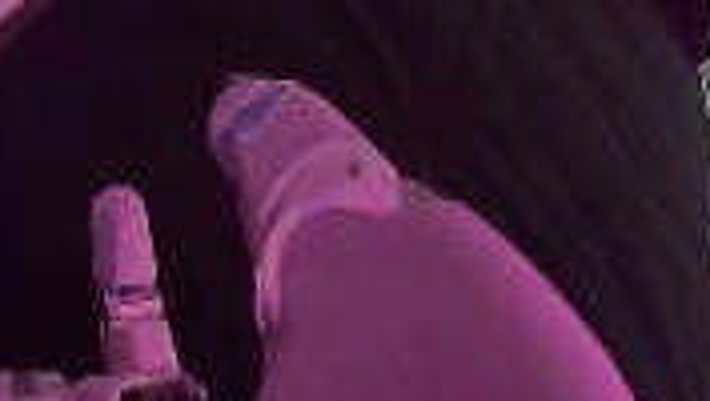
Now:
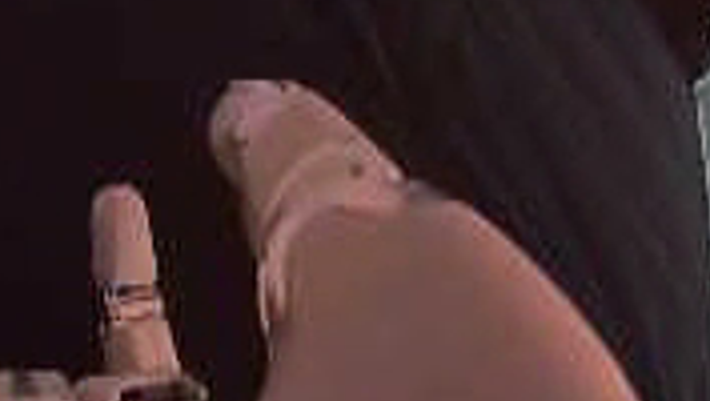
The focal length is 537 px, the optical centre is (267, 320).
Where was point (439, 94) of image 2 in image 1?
[454, 101]
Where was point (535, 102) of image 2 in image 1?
[547, 102]
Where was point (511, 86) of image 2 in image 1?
[523, 87]
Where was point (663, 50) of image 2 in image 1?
[670, 36]
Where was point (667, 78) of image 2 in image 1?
[675, 64]
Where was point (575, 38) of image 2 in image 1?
[583, 33]
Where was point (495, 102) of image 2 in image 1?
[509, 105]
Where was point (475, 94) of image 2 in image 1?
[489, 98]
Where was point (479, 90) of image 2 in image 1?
[492, 94]
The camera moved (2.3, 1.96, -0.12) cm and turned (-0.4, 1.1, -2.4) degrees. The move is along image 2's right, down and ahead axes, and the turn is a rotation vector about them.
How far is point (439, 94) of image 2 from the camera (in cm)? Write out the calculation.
Match in image 1: (454, 101)
Lens distortion: too large to triangulate
Depth by eye ≈ 97.5 cm
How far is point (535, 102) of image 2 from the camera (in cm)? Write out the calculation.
Match in image 1: (547, 102)
Lens distortion: too large to triangulate
Depth by eye ≈ 114.1 cm
